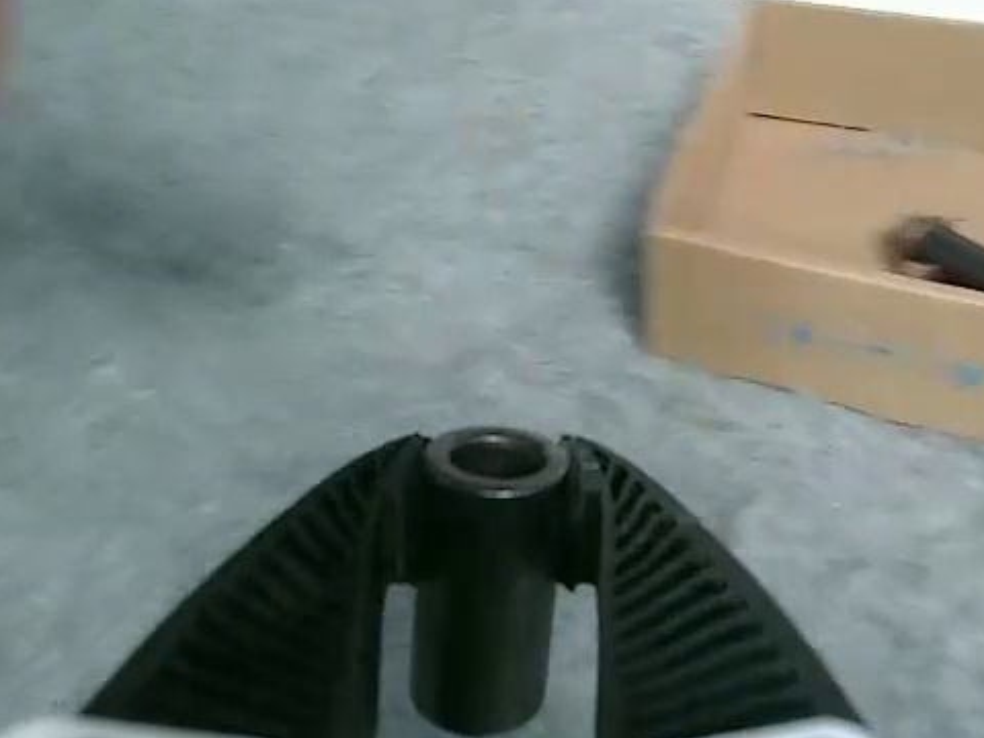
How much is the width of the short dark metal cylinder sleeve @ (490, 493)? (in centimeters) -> 1.7 cm.
